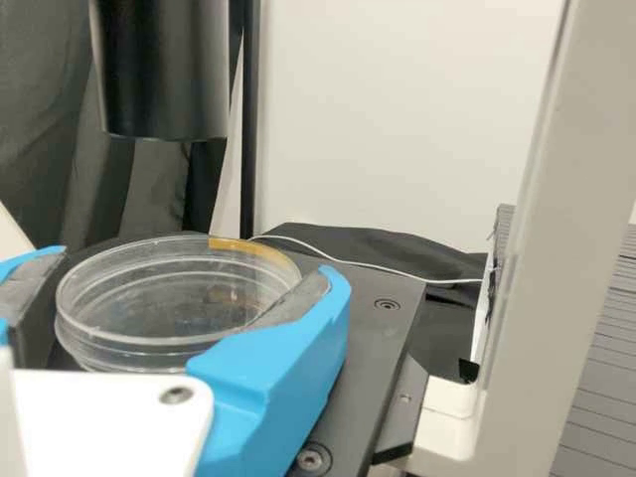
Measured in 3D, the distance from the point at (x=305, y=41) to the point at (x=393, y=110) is 21.6 cm.
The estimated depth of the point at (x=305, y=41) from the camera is 86.5 cm.
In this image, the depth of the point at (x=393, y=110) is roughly 85.0 cm.
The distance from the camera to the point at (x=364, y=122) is 88.2 cm.
